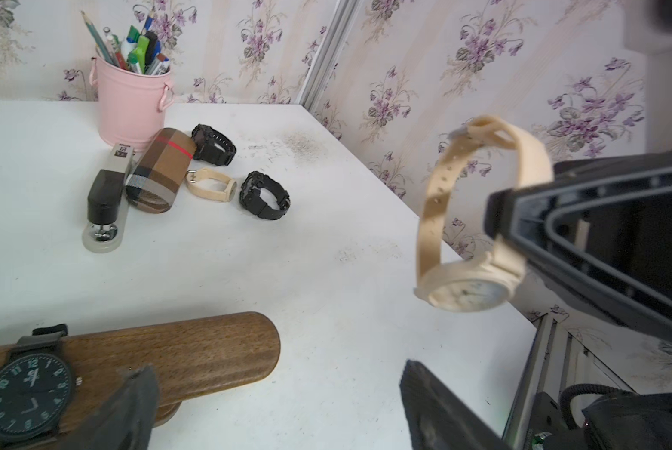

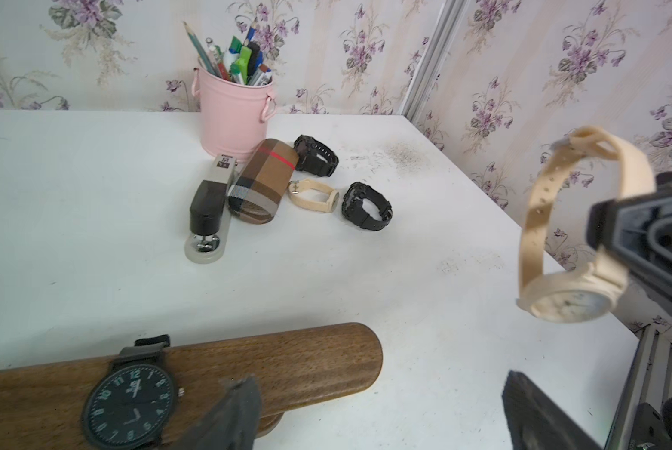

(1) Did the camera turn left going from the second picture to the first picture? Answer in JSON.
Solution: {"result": "no"}
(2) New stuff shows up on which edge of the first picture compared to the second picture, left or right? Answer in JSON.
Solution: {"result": "right"}
